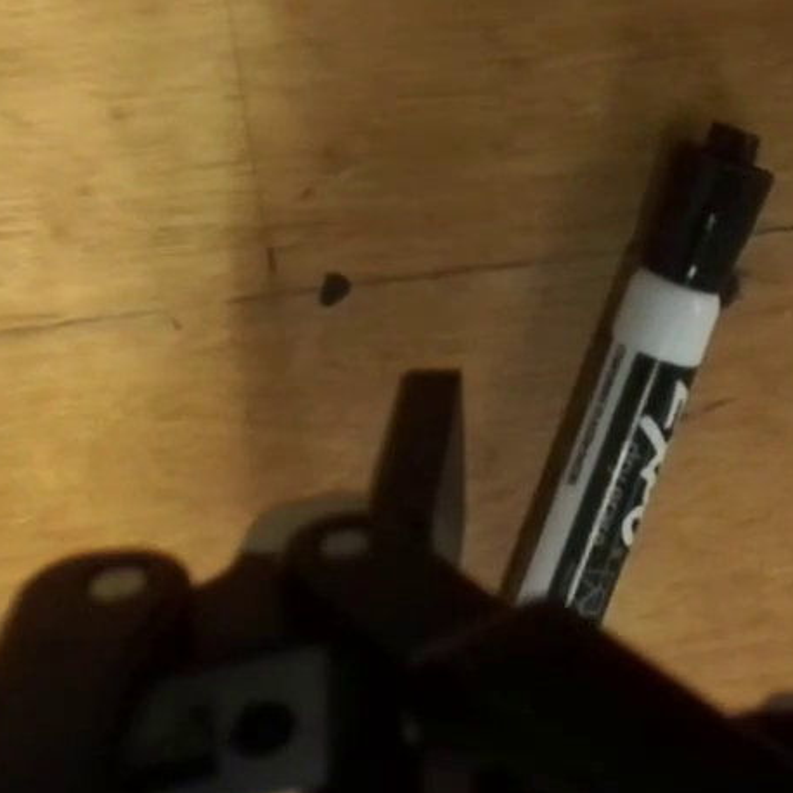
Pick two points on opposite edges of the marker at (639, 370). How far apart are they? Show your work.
True span ≈ 1.9 cm
Opposite edges: (589, 351), (689, 389)
Span in pixels = sqrt((689 - 589)^2 + (389 - 351)^2) = 107 px
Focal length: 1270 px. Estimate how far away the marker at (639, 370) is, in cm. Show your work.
Distance = focal length * true span / span in pixels = 1270 * 1.9 / 107 = 22.6 cm
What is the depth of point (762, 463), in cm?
24.6
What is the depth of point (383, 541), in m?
0.116
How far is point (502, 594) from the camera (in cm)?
24.2
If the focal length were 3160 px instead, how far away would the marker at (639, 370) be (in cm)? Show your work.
Distance = focal length * true span / span in pixels = 3160 * 1.9 / 107 = 56.1 cm
